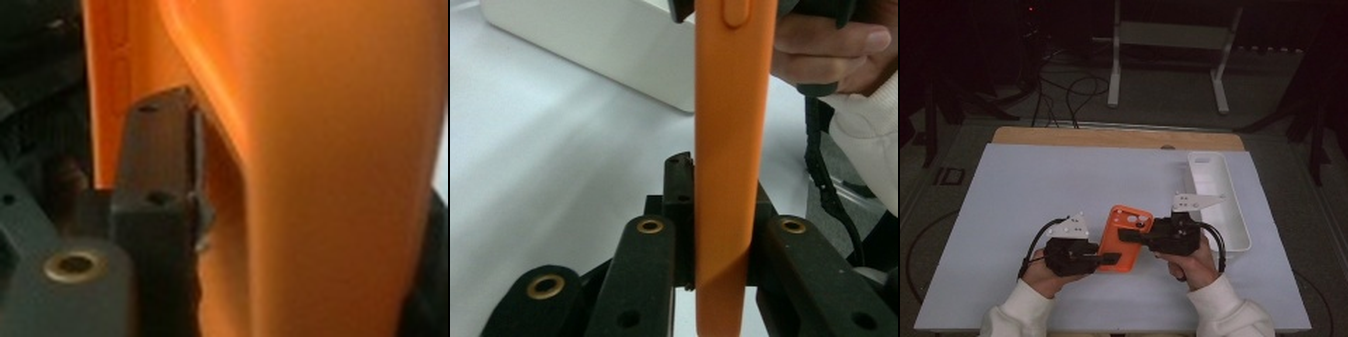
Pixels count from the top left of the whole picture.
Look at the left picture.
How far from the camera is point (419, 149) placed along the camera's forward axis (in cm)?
5.5

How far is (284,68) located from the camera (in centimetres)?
4.8

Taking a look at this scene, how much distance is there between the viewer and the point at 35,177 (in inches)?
7.04

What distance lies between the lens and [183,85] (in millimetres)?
112

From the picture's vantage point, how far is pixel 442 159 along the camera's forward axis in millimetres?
360

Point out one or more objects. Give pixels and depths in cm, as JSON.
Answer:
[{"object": "case", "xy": [270, 49], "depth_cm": 4.8}]

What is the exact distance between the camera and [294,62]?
4.8cm
